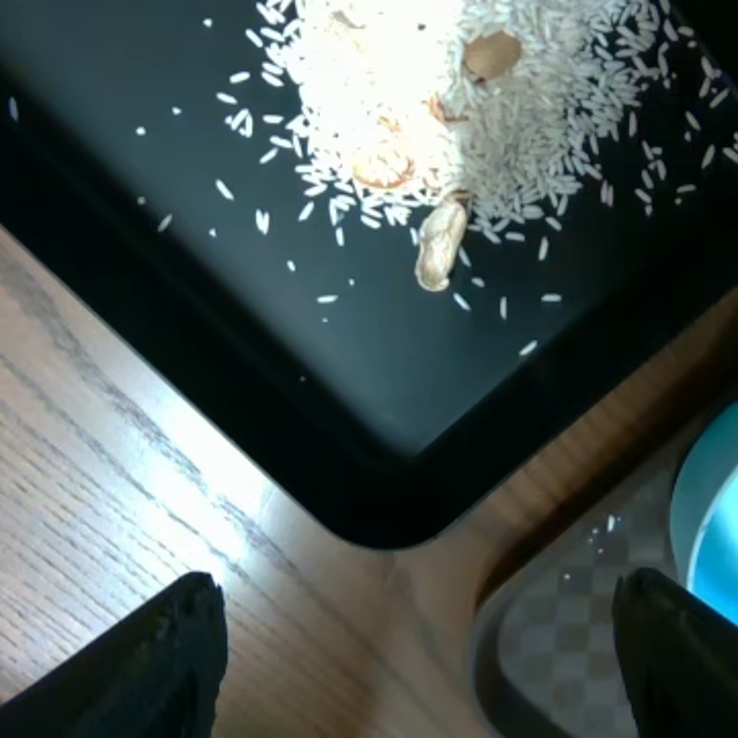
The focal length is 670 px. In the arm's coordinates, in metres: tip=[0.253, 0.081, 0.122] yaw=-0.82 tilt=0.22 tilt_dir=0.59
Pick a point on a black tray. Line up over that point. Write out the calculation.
Black tray: at (384, 402)
Spot straight below the gripper: (399, 376)
Gap right in the picture ≈ -0.005 m
Gap up in the picture ≈ -0.009 m
Picture right, in the arm's axes = (cos(yaw), sin(yaw)) = (cos(-0.82), sin(-0.82)) = (0.682, -0.731)
Picture up, in the arm's axes = (-sin(yaw), cos(yaw)) = (0.731, 0.682)
Move = gap right · picture right + gap up · picture up = -0.005 · (0.682, -0.731) + (-0.009) · (0.731, 0.682) = (-0.010, -0.002) m
Target = tip + move = (0.253, 0.081) + (-0.010, -0.002) = (0.243, 0.079) m
Distance to move = √((-0.010)² + (-0.002)²) = 0.010 m
Lined up already (within 0.02 m)? 0.010 < 0.02, so yes
